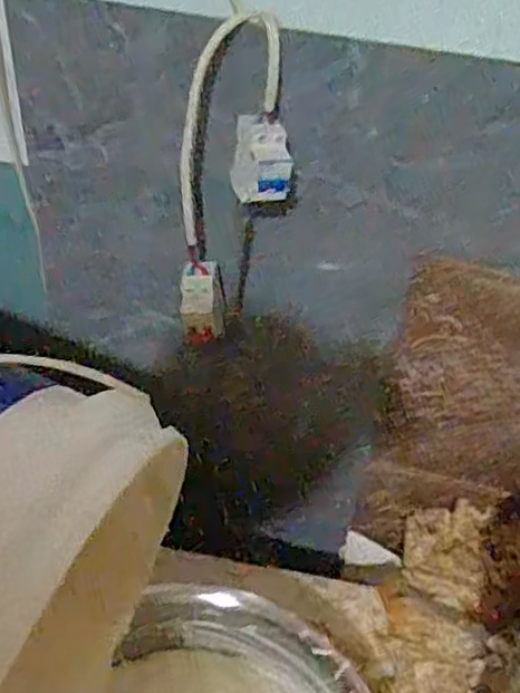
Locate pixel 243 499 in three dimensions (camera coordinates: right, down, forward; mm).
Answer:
(-23, 213, 1097)

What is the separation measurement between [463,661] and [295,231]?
51.4cm

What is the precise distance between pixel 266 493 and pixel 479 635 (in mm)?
332

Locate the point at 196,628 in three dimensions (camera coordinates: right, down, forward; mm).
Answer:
(-65, 289, 819)

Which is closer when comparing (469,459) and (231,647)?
(231,647)

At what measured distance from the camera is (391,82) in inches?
25.66

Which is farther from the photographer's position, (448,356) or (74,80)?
(448,356)

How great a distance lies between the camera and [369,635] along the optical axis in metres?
0.934

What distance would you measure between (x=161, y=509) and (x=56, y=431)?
19.2 centimetres

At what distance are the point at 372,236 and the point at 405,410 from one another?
26.1cm

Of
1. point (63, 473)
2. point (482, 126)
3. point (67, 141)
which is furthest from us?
point (67, 141)

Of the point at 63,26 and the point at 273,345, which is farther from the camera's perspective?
the point at 273,345

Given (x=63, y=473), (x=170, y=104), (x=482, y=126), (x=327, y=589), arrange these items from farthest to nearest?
(x=327, y=589) > (x=170, y=104) > (x=482, y=126) > (x=63, y=473)

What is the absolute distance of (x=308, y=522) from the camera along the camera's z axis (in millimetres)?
1110

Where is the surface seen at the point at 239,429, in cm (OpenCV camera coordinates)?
(-2.7, 10.8, 102.0)

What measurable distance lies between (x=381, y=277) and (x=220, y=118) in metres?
0.256

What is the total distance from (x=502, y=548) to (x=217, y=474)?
0.386 metres

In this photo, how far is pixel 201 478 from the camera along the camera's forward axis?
42.42 inches

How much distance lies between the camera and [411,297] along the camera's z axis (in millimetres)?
846

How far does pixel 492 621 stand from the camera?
91.5 centimetres

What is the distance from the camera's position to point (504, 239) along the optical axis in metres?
0.774

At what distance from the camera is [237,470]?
3.489ft

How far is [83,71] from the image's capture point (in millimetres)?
769
